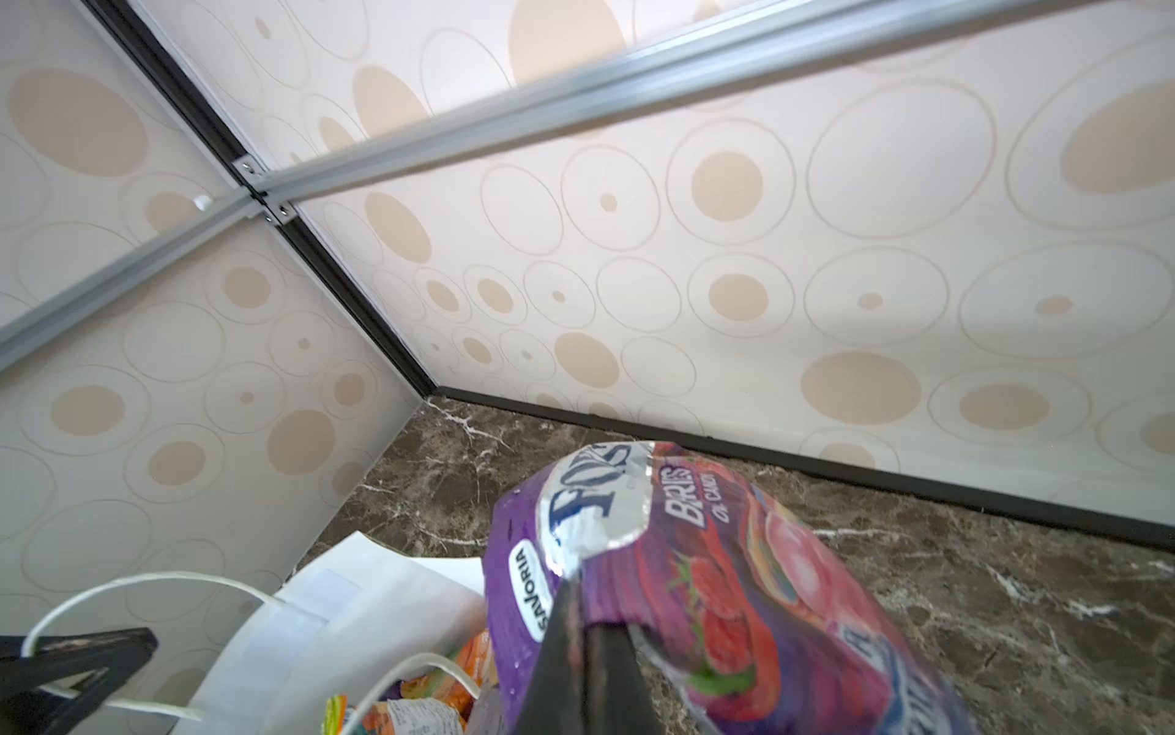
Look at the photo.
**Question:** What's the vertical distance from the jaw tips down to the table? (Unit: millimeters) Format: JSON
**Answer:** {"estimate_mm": 384}

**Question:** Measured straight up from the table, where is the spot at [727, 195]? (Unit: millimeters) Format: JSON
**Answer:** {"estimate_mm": 314}

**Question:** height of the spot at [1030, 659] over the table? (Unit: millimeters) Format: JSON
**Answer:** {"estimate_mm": 0}

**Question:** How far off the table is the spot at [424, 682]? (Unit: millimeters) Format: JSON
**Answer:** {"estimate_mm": 106}

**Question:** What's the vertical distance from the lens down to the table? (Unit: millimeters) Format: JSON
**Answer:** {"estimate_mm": 481}

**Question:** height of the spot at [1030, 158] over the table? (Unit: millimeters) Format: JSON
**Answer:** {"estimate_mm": 317}

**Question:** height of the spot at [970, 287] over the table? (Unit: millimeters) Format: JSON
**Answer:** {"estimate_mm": 224}

